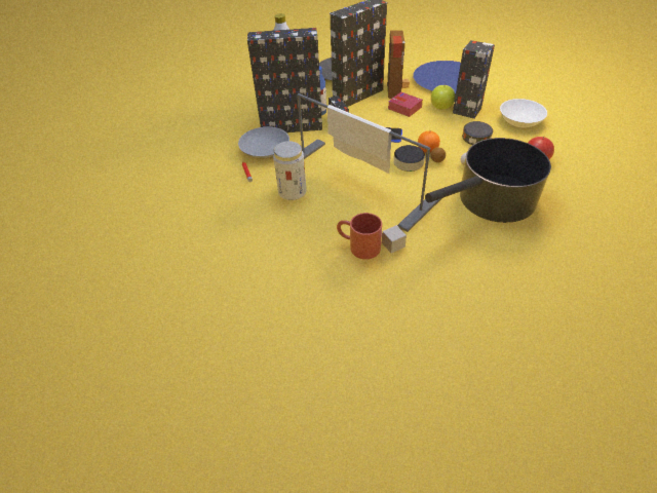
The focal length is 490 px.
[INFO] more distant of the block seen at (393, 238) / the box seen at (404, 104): the box
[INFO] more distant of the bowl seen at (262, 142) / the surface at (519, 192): the bowl seen at (262, 142)
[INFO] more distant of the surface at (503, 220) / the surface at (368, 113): the surface at (368, 113)
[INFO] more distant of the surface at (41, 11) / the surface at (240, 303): the surface at (41, 11)
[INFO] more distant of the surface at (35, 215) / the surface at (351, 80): the surface at (351, 80)
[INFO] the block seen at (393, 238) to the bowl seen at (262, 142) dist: 0.6 m
